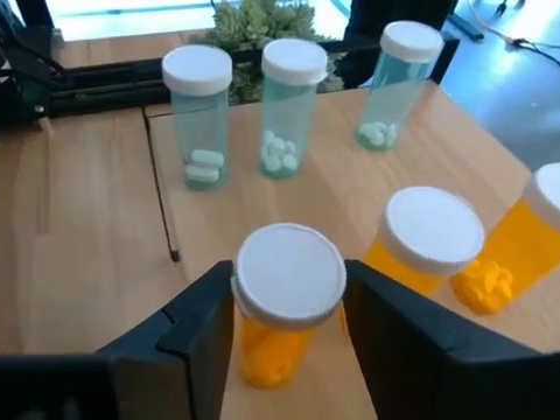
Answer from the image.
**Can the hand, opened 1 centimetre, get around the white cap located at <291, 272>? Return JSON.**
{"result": false}

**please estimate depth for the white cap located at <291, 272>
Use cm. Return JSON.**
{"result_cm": 8.8}

